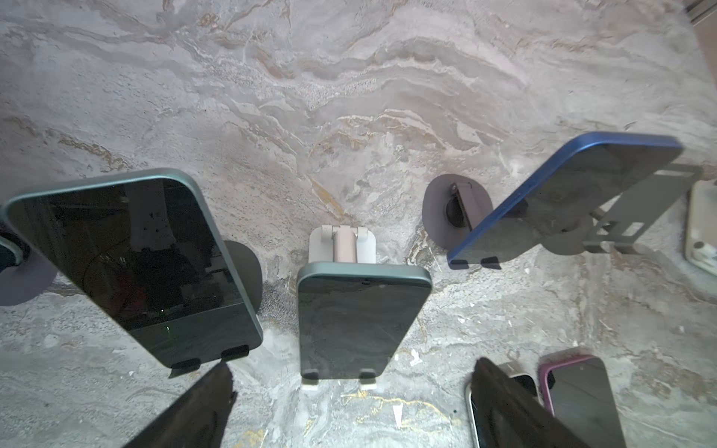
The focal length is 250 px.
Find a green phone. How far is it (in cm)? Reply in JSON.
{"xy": [362, 322], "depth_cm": 15.1}
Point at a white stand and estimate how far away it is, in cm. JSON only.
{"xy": [344, 245], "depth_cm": 22.3}
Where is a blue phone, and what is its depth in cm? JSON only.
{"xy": [562, 194], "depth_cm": 15.7}
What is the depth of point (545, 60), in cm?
33.7
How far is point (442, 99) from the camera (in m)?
0.305
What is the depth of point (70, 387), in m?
0.208
